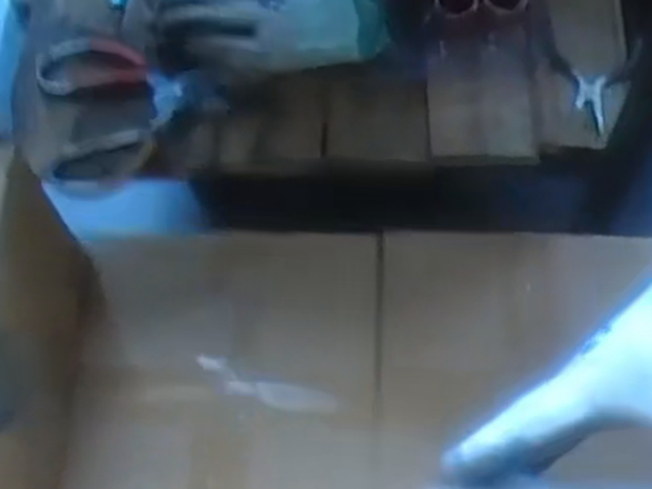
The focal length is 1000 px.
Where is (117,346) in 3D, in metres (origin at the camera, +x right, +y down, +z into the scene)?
(-0.155, 0.076, 0.749)

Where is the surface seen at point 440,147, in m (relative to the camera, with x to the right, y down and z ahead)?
(0.097, -0.082, 0.846)

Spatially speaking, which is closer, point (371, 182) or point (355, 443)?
point (355, 443)

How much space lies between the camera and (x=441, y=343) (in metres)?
0.744

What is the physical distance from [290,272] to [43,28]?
34.9 cm

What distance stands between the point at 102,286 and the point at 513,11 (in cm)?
42.2

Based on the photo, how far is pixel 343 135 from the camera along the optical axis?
2.770ft

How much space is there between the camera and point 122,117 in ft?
2.829

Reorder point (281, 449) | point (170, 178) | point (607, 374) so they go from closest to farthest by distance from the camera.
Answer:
point (607, 374)
point (281, 449)
point (170, 178)

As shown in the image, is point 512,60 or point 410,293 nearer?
point 410,293

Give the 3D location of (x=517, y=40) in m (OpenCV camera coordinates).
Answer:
(0.168, -0.179, 0.872)

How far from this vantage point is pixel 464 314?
0.751 meters

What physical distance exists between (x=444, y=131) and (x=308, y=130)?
0.117 m

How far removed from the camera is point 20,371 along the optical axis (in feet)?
2.076

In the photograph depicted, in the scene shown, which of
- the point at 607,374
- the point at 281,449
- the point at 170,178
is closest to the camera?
the point at 607,374

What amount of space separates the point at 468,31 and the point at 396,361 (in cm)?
30.8

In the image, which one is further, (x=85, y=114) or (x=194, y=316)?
(x=85, y=114)

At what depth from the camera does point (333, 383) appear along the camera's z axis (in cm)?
73.3

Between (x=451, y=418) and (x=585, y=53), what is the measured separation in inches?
14.36

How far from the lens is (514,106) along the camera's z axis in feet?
2.812

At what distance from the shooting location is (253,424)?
0.715 meters

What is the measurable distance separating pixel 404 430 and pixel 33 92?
0.442 m

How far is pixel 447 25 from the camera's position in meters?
0.865
